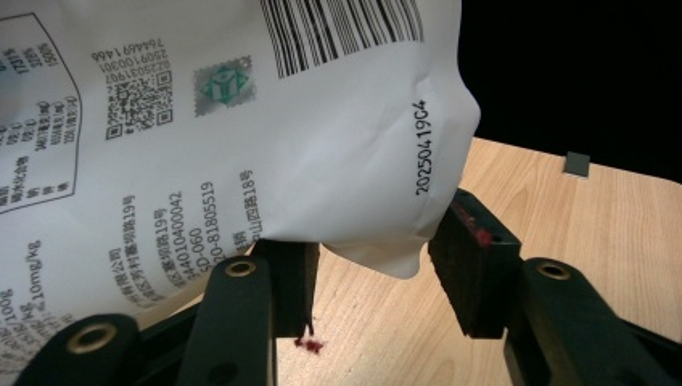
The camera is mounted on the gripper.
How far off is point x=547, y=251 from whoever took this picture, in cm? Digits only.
24.8
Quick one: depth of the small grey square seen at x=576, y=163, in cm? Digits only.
34.2
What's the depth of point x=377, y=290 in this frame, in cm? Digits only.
22.3
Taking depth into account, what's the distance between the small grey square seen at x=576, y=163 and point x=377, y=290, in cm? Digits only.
25.8
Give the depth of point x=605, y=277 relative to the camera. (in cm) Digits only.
22.7
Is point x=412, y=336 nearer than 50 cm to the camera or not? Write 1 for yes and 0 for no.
1
